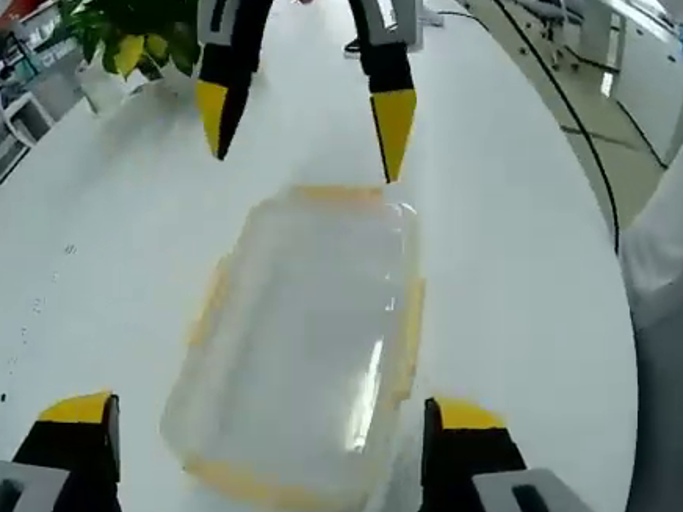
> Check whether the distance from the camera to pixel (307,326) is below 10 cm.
no
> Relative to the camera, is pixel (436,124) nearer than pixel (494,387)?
no
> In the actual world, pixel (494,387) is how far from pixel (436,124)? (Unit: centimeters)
28.8 cm
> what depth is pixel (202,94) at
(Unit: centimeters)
15.5 cm
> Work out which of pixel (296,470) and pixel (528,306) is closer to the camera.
pixel (296,470)
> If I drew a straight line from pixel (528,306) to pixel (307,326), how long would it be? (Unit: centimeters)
16.9 cm
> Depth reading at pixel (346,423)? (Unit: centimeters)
19.2 cm
